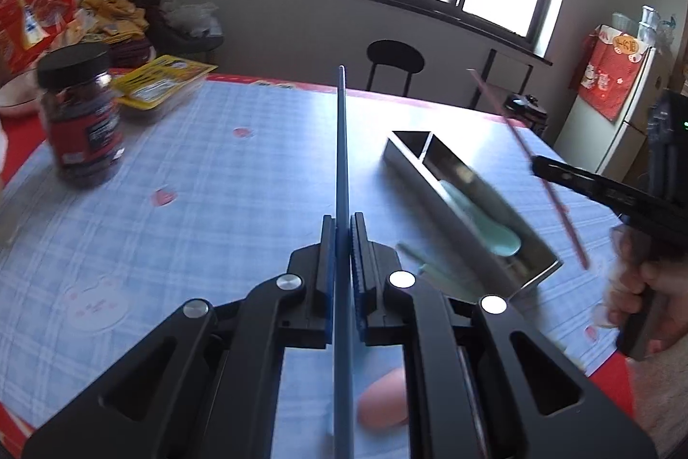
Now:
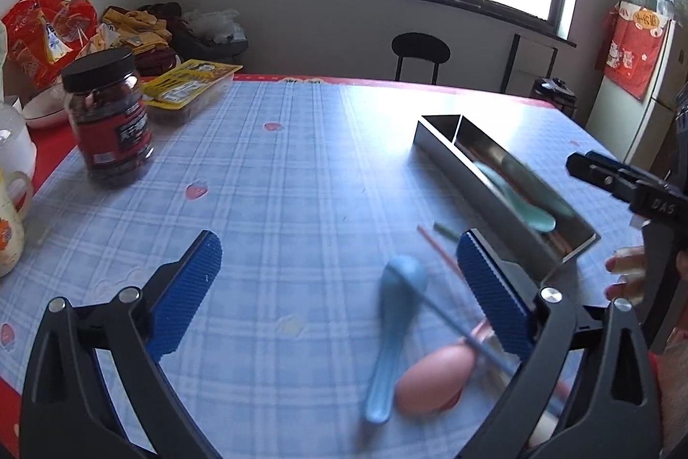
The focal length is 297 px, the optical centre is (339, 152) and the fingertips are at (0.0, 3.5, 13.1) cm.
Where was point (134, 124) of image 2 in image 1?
[104, 126]
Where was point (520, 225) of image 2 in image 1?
[483, 249]
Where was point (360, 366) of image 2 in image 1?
[325, 381]
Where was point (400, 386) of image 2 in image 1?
[363, 401]
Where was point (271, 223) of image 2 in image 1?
[238, 234]
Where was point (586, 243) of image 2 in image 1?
[549, 268]
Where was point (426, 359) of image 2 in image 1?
[387, 376]
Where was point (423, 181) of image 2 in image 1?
[389, 198]
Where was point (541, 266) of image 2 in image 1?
[501, 290]
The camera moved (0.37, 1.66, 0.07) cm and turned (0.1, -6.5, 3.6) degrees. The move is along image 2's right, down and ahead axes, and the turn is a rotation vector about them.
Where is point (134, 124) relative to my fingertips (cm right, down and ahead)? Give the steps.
Match in image 1: (104, 126)
Lens distortion: too large to triangulate
Depth by eye ≈ 26.4 cm
Right of the camera ≈ -22.2 cm
Down from the camera ≈ -2.9 cm
From the fingertips = (right, down, depth) - fingertips = (-22.2, -2.9, 26.4) - (0.0, 3.5, 13.1) = (-22.2, -6.4, 13.3) cm
Is that point where the fingertips would close? no
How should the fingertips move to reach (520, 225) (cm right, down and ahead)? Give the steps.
Match in image 1: (483, 249)
Lens distortion: large, but it mostly cancels out here
Corrected for the turn = (483, 249) rotated by (-0.1, 6.5, -3.6) degrees = (534, 245)
Shift in y = 245 - 225 = 20 px
Pixels from centre = 245 - 152 = 93 px
Depth = (focal length · move down - pixels from centre · move ahead) / shift = (297 · 1.66 - 93 · 0.07) / 20 = (493.02 - 6.51) / 20 = 486.51 / 20 = 24.3 cm
Right of the camera ≈ 17.6 cm
Down from the camera ≈ 7.2 cm
From the fingertips = (right, down, depth) - fingertips = (17.6, 7.2, 24.3) - (0.0, 3.5, 13.1) = (17.6, 3.7, 11.2) cm
Is that point where the fingertips would close? no
